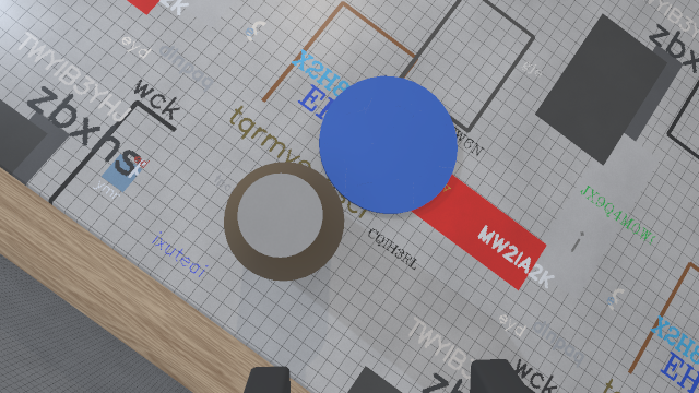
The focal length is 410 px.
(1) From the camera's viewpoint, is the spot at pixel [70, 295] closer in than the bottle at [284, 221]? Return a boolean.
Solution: False
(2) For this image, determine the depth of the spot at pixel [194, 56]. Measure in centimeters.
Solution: Around 26.4 cm
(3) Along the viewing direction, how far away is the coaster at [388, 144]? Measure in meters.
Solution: Around 0.267 m
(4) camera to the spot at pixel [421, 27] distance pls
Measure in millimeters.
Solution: Around 284 mm
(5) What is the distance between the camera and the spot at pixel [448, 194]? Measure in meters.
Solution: Around 0.272 m
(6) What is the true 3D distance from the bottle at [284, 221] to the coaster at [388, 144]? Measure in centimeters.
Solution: Around 13.7 cm
